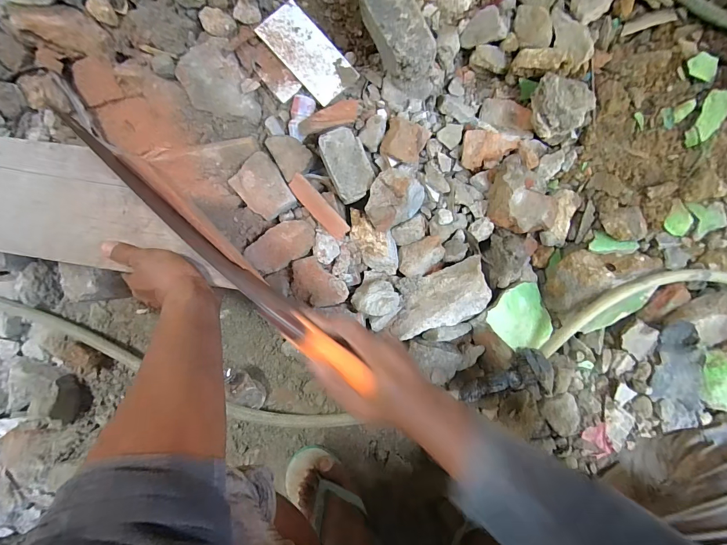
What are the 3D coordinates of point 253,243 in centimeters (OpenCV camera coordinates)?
(-19.2, -5.0, 61.0)

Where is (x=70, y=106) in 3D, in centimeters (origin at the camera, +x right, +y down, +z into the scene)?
(-52.1, -29.6, 62.2)

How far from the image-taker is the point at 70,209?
42.2 centimetres

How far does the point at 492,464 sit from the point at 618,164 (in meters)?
0.59

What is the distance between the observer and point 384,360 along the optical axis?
35.2 cm

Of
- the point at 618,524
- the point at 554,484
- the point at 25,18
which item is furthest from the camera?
the point at 25,18

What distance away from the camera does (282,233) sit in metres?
0.60

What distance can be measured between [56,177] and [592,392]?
0.91 m

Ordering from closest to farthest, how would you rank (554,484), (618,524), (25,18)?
(618,524) < (554,484) < (25,18)

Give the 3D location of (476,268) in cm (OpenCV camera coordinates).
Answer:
(19.6, -0.8, 60.7)

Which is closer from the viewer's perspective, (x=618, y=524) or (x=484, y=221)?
(x=618, y=524)

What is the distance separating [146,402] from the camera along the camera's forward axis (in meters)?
0.27

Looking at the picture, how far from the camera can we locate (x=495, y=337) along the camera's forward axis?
609mm

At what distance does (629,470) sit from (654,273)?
0.37m

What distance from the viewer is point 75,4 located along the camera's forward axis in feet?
2.15

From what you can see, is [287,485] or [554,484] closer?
[554,484]

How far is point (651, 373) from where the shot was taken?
0.65 metres

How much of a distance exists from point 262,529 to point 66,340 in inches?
21.18

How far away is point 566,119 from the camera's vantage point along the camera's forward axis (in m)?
0.59

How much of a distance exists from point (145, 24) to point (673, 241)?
1014 millimetres

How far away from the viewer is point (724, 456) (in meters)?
0.35

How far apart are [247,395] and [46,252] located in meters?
0.35

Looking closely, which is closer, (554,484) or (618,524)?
(618,524)
